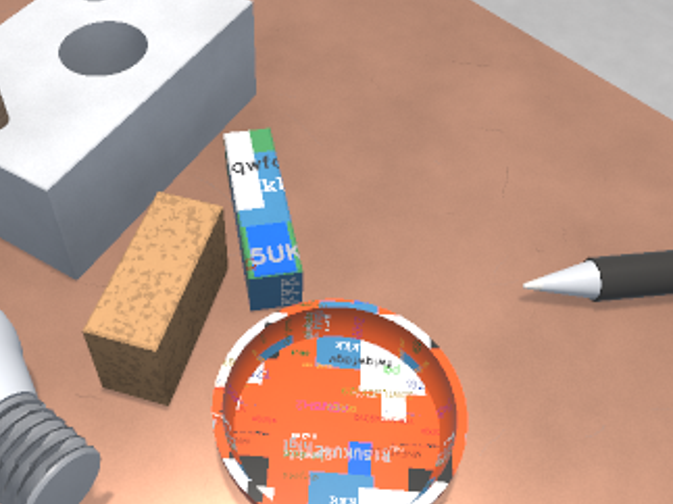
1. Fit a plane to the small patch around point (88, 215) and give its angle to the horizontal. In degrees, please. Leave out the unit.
90
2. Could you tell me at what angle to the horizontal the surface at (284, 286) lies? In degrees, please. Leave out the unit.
90
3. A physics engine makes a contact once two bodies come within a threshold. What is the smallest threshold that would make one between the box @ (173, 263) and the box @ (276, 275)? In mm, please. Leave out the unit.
5
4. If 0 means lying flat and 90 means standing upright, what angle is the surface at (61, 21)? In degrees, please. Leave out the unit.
1
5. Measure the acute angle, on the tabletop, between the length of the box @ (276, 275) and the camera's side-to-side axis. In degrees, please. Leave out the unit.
78
